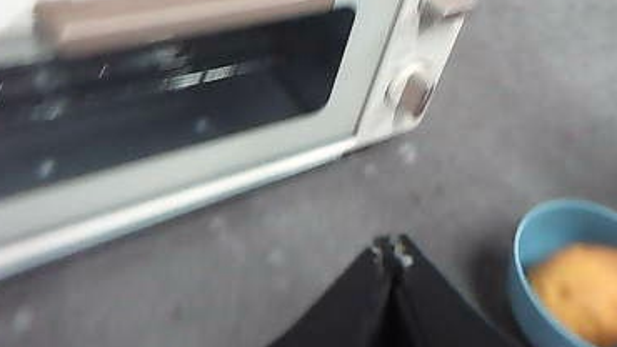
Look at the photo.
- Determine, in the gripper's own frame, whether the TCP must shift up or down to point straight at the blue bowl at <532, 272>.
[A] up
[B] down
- B
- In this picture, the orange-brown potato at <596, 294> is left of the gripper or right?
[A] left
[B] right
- B
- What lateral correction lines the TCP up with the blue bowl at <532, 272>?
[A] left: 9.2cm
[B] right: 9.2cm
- B
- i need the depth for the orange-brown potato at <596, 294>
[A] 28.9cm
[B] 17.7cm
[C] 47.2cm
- C
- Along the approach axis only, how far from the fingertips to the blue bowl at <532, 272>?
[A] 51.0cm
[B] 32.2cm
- B
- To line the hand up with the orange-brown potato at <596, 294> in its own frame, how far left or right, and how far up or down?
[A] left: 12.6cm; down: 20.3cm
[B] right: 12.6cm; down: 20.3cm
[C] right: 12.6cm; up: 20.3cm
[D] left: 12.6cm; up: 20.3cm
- B
